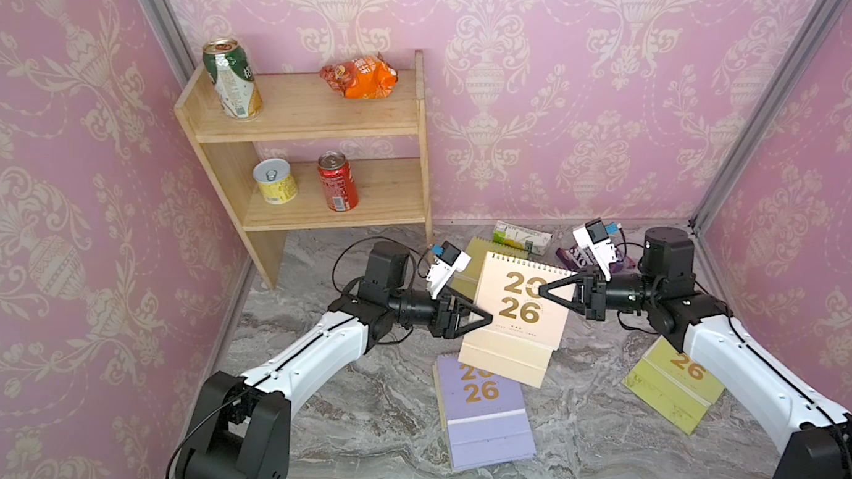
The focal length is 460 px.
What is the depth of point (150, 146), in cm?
82.5
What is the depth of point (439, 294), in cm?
73.6
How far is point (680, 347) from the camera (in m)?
0.609
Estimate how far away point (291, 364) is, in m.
0.517
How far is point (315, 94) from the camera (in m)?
0.853
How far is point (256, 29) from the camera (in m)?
0.877
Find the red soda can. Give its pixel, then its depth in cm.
(339, 179), 88.3 cm
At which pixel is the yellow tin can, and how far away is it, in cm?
(275, 178), 93.8 cm
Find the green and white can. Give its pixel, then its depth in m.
(226, 63), 0.712 m
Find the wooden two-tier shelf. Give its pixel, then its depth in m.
(294, 108), 0.821 m
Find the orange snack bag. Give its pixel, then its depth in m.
(373, 77), 0.782 m
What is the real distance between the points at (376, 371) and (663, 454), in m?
0.576
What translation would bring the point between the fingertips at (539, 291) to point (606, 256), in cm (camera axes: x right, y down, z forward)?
9.5, -5.5, -4.1
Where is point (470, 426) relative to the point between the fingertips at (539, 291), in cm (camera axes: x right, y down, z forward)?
-11.0, 25.8, 10.9
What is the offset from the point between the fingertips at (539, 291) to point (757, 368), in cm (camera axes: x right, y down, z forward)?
19.9, 7.4, -23.5
